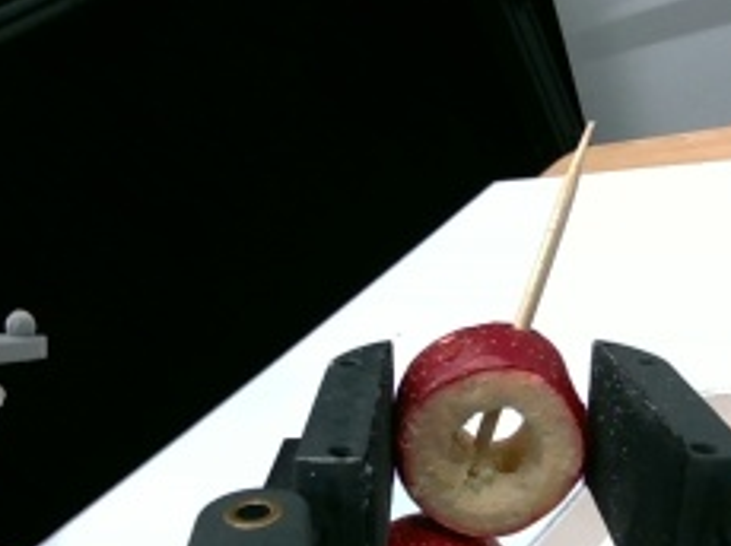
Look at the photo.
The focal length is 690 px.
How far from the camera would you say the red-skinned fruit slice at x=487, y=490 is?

8 centimeters

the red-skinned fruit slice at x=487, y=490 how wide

2 centimeters

